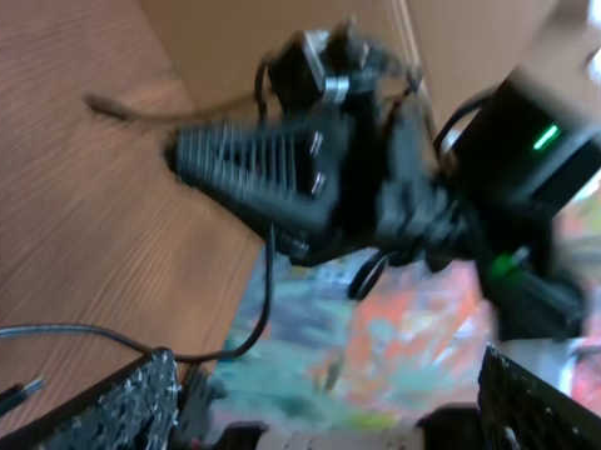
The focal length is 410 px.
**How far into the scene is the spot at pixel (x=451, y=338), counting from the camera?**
115.3 cm

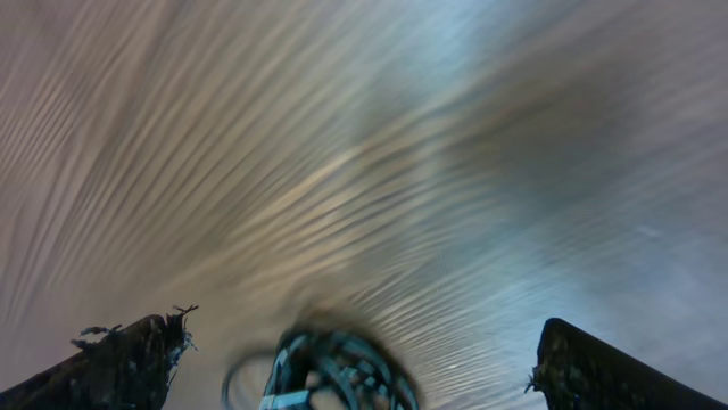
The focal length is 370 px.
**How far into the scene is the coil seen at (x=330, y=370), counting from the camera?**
22.9 cm

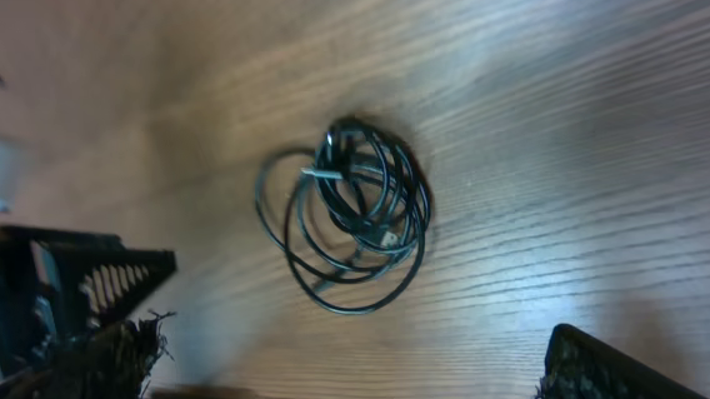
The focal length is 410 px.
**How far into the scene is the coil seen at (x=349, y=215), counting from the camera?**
30.4 cm

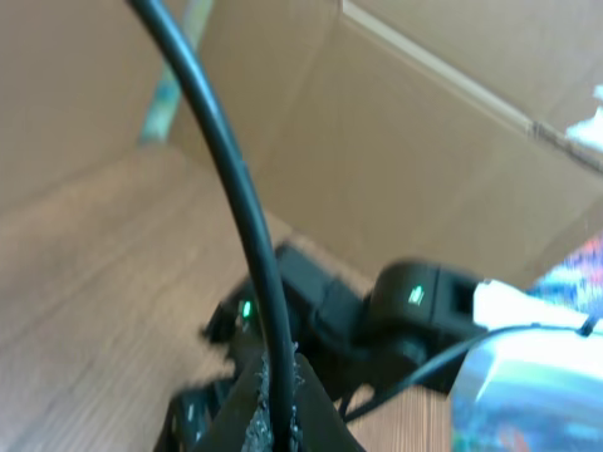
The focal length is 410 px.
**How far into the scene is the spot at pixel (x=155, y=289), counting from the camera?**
62.1 cm

